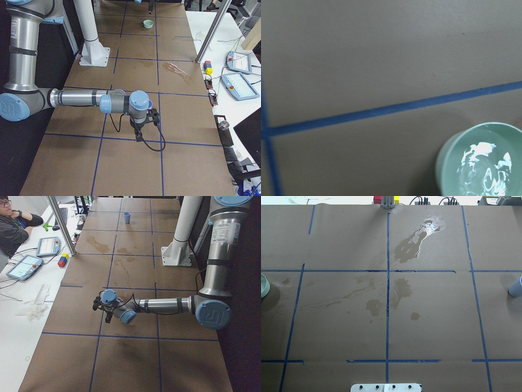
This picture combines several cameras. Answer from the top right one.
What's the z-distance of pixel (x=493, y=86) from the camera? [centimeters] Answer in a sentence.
Pixel (x=493, y=86) appears at a camera distance of 24.9 centimeters.
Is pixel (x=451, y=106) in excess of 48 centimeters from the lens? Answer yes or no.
No
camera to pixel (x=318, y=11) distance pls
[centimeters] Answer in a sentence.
The distance between the lens and pixel (x=318, y=11) is 22.2 centimeters.
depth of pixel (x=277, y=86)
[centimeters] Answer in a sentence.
The range from the camera to pixel (x=277, y=86) is 20.8 centimeters.
